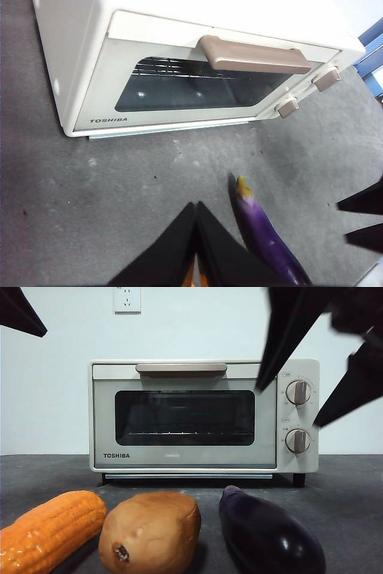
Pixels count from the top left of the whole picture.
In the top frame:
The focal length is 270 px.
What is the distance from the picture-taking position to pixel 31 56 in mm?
350

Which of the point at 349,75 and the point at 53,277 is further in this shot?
the point at 349,75

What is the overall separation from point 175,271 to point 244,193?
335 mm

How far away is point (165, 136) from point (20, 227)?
0.673ft

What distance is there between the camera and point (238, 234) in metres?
0.378

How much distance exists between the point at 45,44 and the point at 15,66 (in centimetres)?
5.6

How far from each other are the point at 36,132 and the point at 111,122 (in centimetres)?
8.5

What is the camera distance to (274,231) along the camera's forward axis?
39.1 centimetres

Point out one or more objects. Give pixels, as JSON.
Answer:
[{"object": "wire rack", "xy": [161, 68]}]

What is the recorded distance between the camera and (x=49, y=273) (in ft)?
0.833

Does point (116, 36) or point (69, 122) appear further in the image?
point (69, 122)

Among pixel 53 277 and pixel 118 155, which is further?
pixel 118 155

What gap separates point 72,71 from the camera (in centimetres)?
23.9

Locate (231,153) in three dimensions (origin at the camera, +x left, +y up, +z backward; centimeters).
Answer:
(-5.8, -1.6, -44.6)

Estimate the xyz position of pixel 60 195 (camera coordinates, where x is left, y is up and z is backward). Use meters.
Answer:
(0.144, -0.055, -0.290)

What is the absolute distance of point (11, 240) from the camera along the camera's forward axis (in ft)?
0.825

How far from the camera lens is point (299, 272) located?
376mm

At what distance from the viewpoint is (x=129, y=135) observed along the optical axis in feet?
1.193
